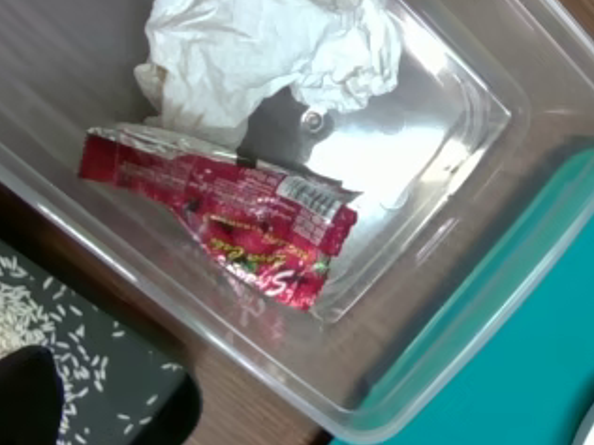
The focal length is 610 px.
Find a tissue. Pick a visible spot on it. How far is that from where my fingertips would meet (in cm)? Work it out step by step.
Where the fingertips would meet: pixel (349, 381), depth ≈ 9.5 cm
Tissue: pixel (271, 21), depth ≈ 25.1 cm
Forward = object depth - fingertip depth = 25.1 - 9.5 = 15.6 cm
Right of the fingertips ≈ -3.3 cm
Down from the fingertips ≈ -9.3 cm
Straight-line distance = sqrt(forward^2 + right^2 + down^2) = sqrt(15.6^2 + (-3.3)^2 + (-9.3)^2) = 18.5 cm
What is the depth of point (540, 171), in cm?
35.6
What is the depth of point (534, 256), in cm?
25.5
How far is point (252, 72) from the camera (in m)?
0.261
